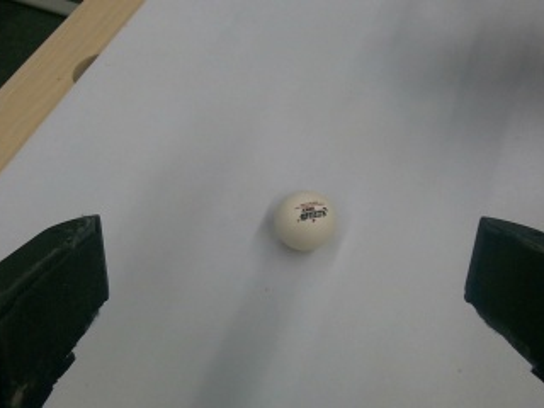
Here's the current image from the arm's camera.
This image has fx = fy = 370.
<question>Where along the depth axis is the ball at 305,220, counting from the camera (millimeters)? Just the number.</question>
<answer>233</answer>
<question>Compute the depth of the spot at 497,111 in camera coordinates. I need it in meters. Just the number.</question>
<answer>0.314</answer>
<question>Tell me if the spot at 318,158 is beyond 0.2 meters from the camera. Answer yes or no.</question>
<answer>yes</answer>
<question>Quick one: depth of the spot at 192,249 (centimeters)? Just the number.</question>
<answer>26.7</answer>
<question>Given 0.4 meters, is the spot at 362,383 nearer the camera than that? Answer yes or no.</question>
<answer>yes</answer>
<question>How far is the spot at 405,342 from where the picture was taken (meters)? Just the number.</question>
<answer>0.237</answer>
